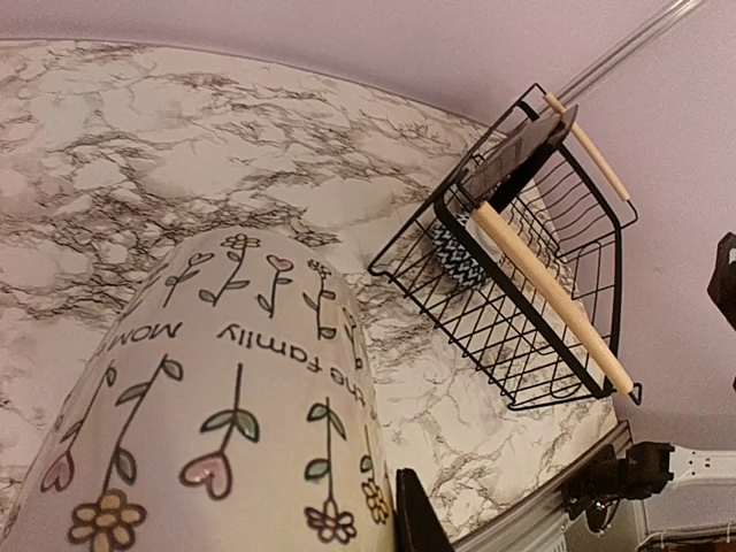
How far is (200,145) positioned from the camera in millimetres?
408

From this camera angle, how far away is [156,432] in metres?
0.055

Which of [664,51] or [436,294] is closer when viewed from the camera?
[436,294]

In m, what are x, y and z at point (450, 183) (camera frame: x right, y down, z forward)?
(0.072, -0.096, 0.359)

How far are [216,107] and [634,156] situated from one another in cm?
78.7

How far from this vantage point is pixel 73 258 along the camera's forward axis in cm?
28.7

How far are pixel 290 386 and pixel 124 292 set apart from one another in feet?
1.041

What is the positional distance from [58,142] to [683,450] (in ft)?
3.036

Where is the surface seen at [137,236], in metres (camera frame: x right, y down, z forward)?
(-0.234, -0.047, 0.332)

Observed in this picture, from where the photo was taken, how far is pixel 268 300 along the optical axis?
0.301ft

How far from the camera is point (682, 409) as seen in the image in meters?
0.580

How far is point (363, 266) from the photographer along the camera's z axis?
0.467 metres

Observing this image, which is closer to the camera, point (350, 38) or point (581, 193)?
point (350, 38)

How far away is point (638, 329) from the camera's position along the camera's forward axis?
675mm

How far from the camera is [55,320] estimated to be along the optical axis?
0.261 metres

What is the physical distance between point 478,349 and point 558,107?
0.434 m

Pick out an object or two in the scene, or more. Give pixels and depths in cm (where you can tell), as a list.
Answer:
- mug (231, 427): 6.0 cm
- dark square plate (520, 153): 49.2 cm
- zigzag-patterned dish (462, 257)

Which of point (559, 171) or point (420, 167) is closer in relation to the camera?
point (420, 167)
